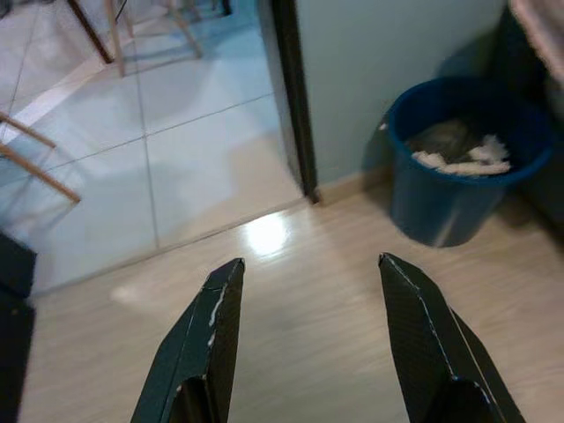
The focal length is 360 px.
Q1. Tell me the distance from the viewpoint to the bin near column 458, row 159. [centimetres] Tell me briefly.
A1. 79 centimeters.

Q2. How far from the camera would you say the spot at pixel column 465, row 279 is (centimetres)? Tell me briefly.
A2. About 82 centimeters from the camera.

Q3. Estimate how far from the lens the spot at pixel column 324, row 262 is. [centimetres] Tell me briefly.
A3. About 88 centimeters from the camera.

Q4. What depth does the camera see the spot at pixel column 26, row 307 at (centimetres)? Tell me briefly.
A4. Close to 88 centimeters.

Q5. Estimate the true distance between the spot at pixel column 465, row 279 and the bin near column 458, row 159. [centimetres] Tell me briefly.
A5. Approximately 27 centimeters.

